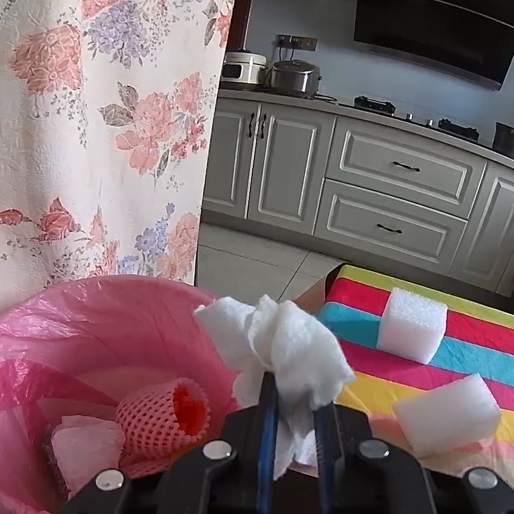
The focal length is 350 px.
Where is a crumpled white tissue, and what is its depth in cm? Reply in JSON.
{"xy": [280, 343], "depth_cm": 11.7}
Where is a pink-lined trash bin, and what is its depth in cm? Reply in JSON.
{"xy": [12, 354], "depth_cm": 23.0}
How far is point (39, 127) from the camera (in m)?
0.22
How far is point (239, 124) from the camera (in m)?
1.63
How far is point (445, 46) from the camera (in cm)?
143.9
